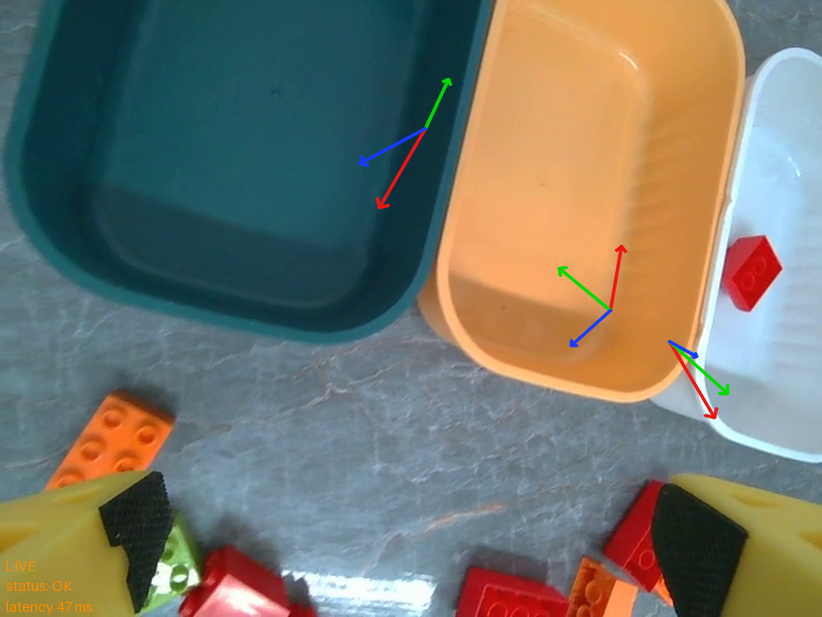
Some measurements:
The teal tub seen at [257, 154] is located 8.6 in from the end effector's fingertips.
